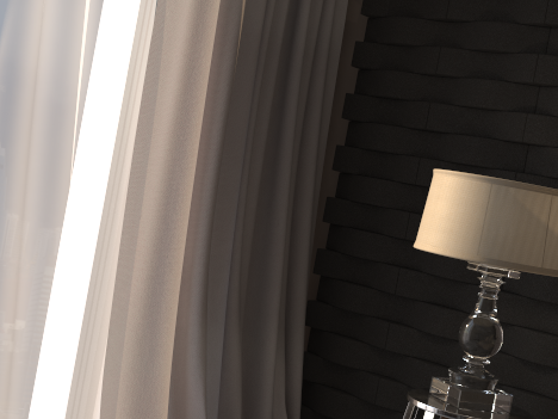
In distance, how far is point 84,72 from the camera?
10.3 feet

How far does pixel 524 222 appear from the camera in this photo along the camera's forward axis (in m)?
2.69

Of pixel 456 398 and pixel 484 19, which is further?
pixel 484 19

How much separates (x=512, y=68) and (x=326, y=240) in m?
1.03

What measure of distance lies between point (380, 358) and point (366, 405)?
0.18 meters

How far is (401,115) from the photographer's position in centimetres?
381

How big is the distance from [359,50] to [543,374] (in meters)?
1.40

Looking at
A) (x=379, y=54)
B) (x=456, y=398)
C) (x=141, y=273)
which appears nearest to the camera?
(x=456, y=398)

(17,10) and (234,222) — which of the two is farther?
(234,222)

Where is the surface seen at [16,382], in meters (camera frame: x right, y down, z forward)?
(-0.75, 0.50, 3.10)

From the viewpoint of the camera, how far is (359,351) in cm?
381

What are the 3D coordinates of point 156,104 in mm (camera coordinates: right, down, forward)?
(-375, -325, 3303)

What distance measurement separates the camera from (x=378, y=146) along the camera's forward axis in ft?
12.6

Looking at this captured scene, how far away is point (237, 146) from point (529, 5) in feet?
3.59

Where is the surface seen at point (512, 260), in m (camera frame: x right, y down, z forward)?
(0.61, 0.13, 2.68)

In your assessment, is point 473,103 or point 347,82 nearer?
point 473,103

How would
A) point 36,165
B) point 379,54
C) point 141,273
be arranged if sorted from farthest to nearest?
point 379,54, point 141,273, point 36,165

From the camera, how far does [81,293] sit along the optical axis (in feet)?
10.7

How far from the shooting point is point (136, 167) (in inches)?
130

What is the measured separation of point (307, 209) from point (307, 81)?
18.7 inches

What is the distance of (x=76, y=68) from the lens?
9.91ft

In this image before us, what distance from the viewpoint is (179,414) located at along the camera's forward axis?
11.6ft
